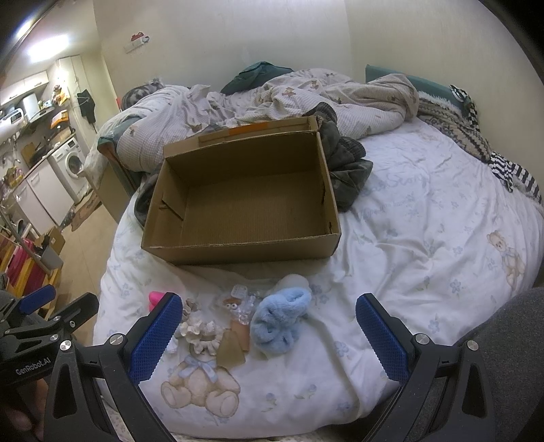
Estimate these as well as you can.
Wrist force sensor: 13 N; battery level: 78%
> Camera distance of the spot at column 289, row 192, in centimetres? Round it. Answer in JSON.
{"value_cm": 39}
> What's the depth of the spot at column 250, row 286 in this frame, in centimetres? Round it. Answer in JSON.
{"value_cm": 30}
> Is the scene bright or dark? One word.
Bright
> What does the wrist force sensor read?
13 N
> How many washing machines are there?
There is one washing machine.
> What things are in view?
An open brown box, scrunchies, rumpled bedding, dark clothing and a washing machine are in view, along with parts of the gripper.
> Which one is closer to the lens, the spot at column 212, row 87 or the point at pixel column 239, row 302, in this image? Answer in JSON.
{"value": "point at pixel column 239, row 302"}
